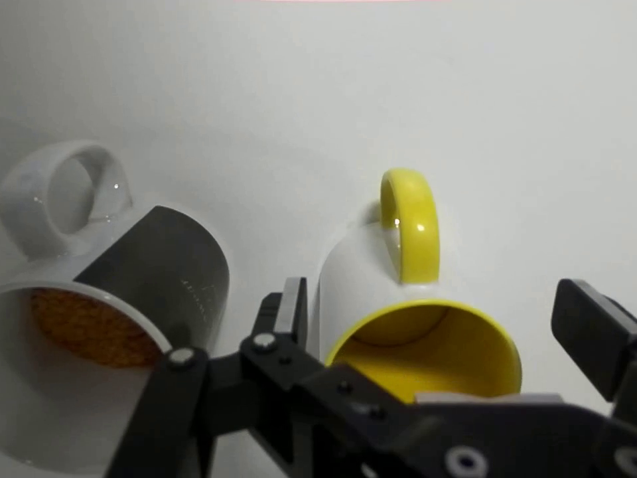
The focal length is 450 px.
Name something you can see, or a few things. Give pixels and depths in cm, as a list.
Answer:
- desk (519, 166): 24.5 cm

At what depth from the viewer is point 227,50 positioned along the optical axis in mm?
225

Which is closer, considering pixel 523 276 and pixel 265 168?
pixel 265 168

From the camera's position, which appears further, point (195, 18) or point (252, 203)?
point (252, 203)

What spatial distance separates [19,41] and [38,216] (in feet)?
0.36

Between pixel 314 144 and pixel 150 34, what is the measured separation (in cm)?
9.4

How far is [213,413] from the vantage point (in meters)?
0.11

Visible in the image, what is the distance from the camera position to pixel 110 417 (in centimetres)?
21.4

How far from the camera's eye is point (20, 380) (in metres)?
0.20

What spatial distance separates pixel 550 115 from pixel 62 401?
27.8 cm

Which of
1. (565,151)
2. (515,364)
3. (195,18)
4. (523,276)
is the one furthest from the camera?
(523,276)

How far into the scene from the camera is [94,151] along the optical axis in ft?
0.70

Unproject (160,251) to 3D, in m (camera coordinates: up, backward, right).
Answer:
(-0.006, -0.208, -0.070)

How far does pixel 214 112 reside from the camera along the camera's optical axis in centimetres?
23.5

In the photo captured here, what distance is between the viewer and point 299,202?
252 millimetres

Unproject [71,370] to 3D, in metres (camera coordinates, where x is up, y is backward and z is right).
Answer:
(-0.064, -0.228, -0.121)

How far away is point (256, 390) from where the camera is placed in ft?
0.37

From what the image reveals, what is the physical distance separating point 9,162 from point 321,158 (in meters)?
0.16
